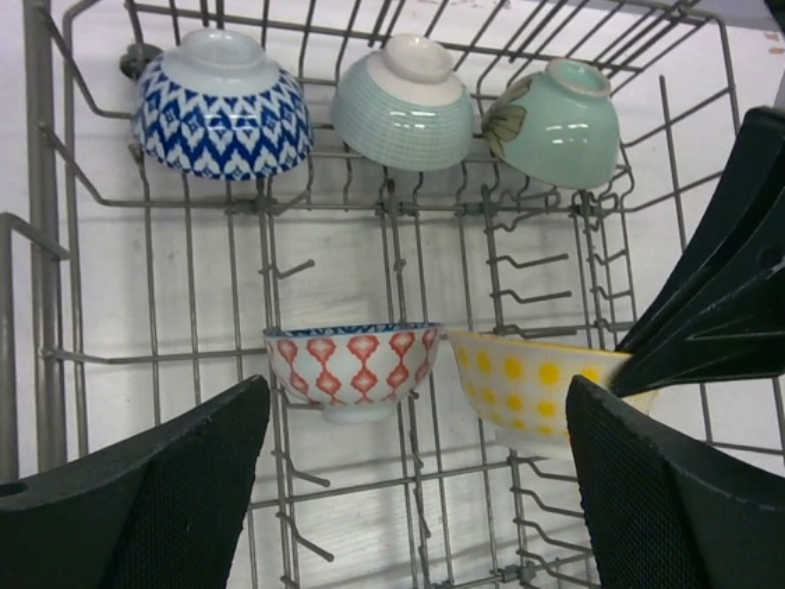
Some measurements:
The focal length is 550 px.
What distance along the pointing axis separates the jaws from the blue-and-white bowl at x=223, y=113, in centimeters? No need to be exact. 22 cm in the pointing direction.
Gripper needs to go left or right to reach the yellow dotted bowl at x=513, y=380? Right for the yellow dotted bowl at x=513, y=380.
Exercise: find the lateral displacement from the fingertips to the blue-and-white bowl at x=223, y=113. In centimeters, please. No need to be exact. Something like 12 cm left.
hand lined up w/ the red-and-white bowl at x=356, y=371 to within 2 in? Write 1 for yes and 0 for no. 0
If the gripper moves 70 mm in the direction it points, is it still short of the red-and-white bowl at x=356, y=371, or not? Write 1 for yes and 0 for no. 1
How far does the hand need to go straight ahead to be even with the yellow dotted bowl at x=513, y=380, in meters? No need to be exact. 0.07 m ahead.
